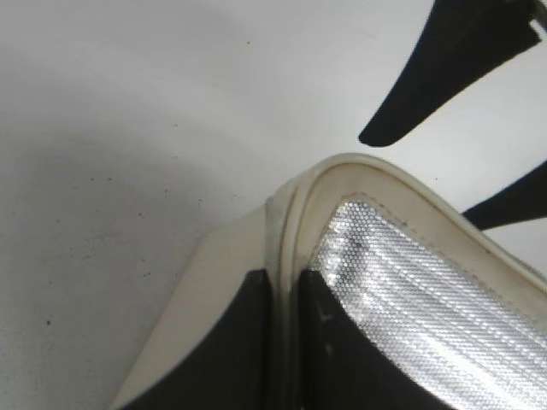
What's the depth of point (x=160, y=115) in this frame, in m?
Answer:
0.232 m.
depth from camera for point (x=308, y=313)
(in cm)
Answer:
9.5 cm.
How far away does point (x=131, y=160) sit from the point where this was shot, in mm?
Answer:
224 mm.
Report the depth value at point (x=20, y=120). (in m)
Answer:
0.211 m.
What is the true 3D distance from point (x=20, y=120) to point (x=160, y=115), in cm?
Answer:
6.7 cm.
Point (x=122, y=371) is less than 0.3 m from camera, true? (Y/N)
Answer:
Y.
